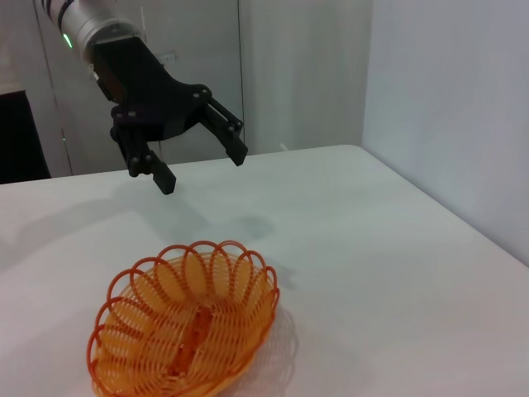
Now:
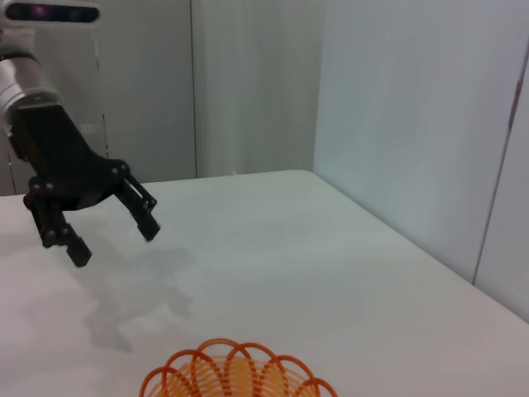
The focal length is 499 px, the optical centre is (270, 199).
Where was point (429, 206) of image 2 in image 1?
[490, 186]
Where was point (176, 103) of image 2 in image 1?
[223, 74]
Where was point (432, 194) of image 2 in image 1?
[494, 174]
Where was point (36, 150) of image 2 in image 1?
moved
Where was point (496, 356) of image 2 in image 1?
out of view
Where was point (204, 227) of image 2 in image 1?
[245, 210]
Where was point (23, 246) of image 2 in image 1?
[65, 230]
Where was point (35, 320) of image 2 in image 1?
[72, 309]
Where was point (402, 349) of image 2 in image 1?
[457, 349]
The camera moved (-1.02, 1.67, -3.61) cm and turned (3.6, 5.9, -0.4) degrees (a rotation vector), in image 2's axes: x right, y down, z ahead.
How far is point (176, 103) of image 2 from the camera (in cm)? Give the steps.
Match in image 1: (223, 74)
Lens distortion: small
With the camera's turn undone = (223, 74) rotated by (-3.6, -5.9, 0.4) degrees = (172, 105)
Parallax in x = 172 - 176 = -4 px, too small to triangulate
Depth: about 201.2 cm
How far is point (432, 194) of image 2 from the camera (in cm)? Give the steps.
Match in image 1: (494, 174)
Lens distortion: small
With the camera's turn undone = (494, 174) rotated by (-3.6, -5.9, 0.4) degrees = (435, 207)
Parallax in y = 207 - 194 = 13 px
Pixels from centre = 207 - 199 = 8 px
Depth = (focal length * move down - pixels from centre * move ahead) / parallax = (499 * 1.67 - 8 * (-3.61)) / 13 = (833.33 - (-28.88)) / 13 = 862.21 / 13 = 66.3 cm
